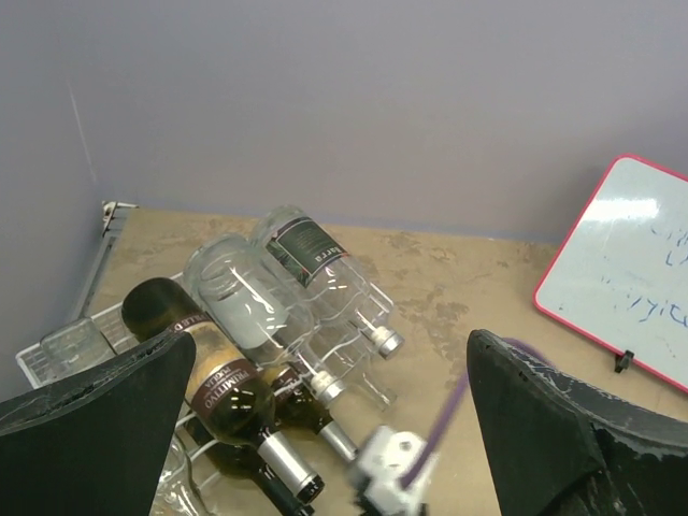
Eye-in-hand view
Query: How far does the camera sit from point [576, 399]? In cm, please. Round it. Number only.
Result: 9
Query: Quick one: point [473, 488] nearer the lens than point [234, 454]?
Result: Nope.
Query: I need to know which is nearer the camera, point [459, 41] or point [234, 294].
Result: point [234, 294]
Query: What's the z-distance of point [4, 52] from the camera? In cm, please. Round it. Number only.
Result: 52
